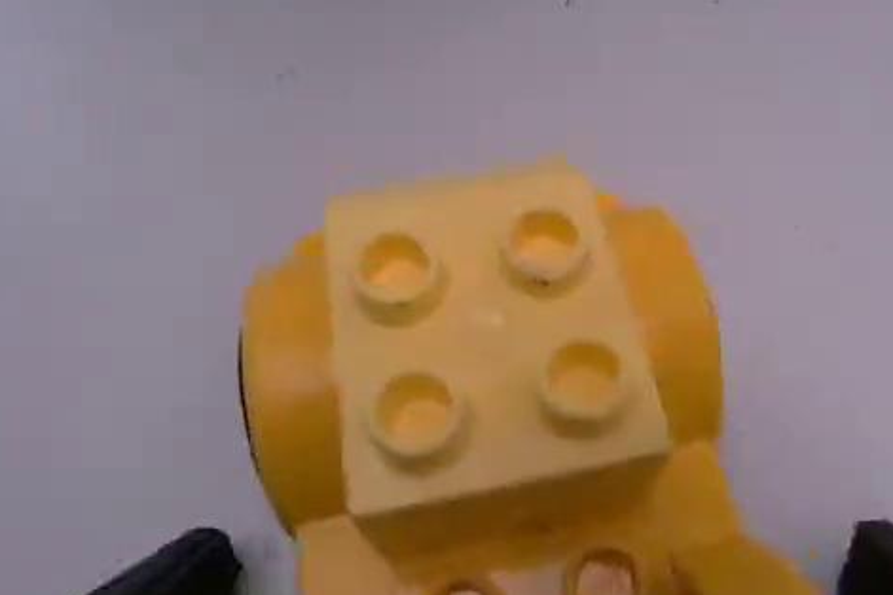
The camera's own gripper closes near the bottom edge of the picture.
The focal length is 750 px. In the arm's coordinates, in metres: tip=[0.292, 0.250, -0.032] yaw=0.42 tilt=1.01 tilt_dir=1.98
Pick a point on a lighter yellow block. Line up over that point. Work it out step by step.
Lighter yellow block: pixel (490, 332)
Where the gripper would land: (544, 567)
Gap right in the image: about -0.006 m
Gap up in the image: about 0.016 m
Image right, in the arm's axes = (cos(yaw), sin(yaw)) = (cos(0.42), sin(0.42)) = (0.913, 0.408)
Image up, in the arm's axes = (-sin(yaw), cos(yaw)) = (-0.408, 0.913)
Move = gap right * image right + gap up * image up = -0.006 * (0.913, 0.408) + 0.016 * (-0.408, 0.913) = (-0.012, 0.012) m
New position = tip + move = (0.292, 0.250) + (-0.012, 0.012) = (0.280, 0.262) m
Distance to move = sqrt((-0.012)^2 + 0.012^2) = 0.017 m
Lined up already (within 0.02 m)? 0.017 < 0.02, so yes
